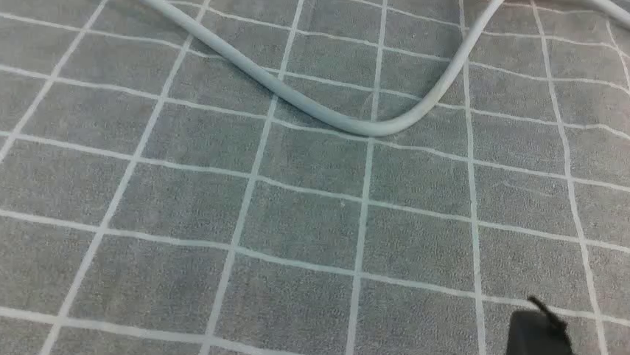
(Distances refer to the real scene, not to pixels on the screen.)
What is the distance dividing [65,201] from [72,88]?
65 millimetres

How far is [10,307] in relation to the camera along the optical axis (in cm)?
21.9

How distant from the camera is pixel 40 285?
22.7 centimetres

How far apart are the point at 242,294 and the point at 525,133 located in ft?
0.560

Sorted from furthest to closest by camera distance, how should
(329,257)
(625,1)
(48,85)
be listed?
(625,1) > (48,85) > (329,257)

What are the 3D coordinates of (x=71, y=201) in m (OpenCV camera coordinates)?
(-0.090, 0.009, 0.253)

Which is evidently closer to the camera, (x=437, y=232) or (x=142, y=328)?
(x=142, y=328)

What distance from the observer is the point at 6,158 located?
26.2 centimetres

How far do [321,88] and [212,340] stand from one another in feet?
0.479

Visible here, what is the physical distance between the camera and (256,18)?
1.172 feet

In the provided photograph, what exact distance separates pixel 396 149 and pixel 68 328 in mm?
156

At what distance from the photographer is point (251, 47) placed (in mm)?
338

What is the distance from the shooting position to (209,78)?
314 millimetres

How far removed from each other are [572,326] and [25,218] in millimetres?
205

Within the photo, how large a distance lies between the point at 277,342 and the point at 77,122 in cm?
12.8

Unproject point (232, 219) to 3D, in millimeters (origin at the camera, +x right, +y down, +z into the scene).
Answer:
(-32, 16, 258)

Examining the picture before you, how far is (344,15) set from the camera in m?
0.372

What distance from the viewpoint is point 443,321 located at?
24.1 cm

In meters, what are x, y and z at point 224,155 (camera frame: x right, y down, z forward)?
(-0.038, -0.009, 0.282)

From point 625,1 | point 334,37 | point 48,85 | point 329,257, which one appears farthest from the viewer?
point 625,1

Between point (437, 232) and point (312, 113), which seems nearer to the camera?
point (437, 232)

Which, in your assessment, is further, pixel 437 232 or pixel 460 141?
pixel 460 141

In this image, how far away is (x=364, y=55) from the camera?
13.77 inches
